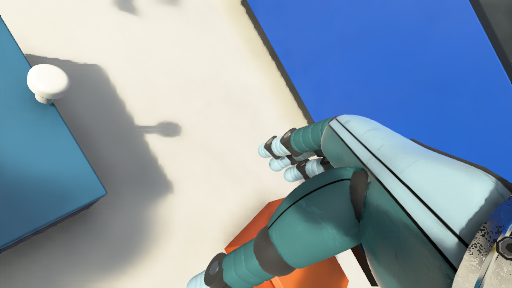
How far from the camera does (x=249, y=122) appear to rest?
46.8cm

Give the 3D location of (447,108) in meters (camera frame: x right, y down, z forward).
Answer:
(0.294, -0.055, 0.387)

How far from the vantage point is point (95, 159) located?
269mm

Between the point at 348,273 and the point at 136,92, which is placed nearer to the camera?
the point at 136,92

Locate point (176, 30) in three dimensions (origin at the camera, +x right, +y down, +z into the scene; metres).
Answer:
(-0.134, -0.191, 0.423)

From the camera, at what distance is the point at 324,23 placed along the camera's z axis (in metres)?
0.440

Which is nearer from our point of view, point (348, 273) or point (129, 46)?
point (129, 46)

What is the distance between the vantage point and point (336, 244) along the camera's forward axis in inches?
3.04

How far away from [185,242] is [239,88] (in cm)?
29.4

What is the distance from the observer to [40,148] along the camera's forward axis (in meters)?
0.189

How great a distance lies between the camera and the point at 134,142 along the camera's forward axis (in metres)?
0.305

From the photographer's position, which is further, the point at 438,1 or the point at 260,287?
the point at 438,1

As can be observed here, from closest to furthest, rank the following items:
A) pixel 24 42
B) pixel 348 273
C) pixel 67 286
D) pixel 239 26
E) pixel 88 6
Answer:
pixel 67 286 < pixel 24 42 < pixel 88 6 < pixel 348 273 < pixel 239 26

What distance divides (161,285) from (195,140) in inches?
7.31

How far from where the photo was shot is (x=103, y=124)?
0.943ft

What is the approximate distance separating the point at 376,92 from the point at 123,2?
16.67 inches

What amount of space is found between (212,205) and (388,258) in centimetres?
30.8

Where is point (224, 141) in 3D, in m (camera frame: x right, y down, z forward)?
(-0.051, -0.004, 0.407)

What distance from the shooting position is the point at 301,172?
18.1cm

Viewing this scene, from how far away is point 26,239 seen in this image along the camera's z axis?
7.93 inches

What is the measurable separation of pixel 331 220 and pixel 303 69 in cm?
45.2

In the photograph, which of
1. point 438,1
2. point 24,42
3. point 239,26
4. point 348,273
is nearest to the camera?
point 24,42

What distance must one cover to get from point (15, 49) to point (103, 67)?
0.113 meters
